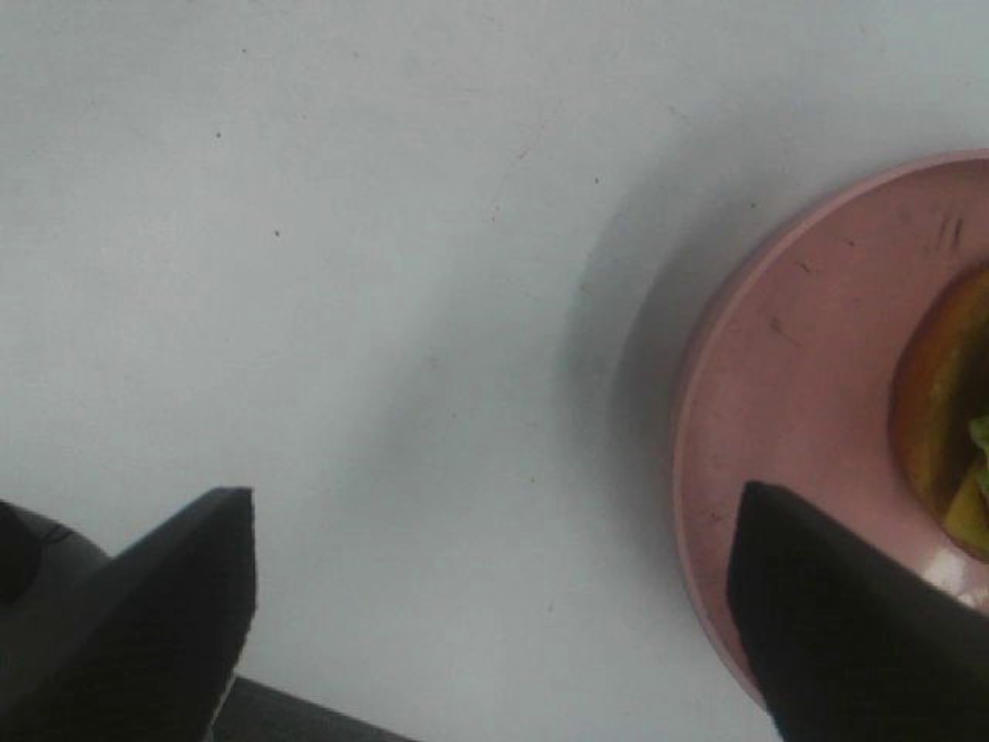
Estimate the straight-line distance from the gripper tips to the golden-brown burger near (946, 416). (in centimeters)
18.2 cm, roughly.
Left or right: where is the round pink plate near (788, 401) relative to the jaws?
Pretty sure it's right.
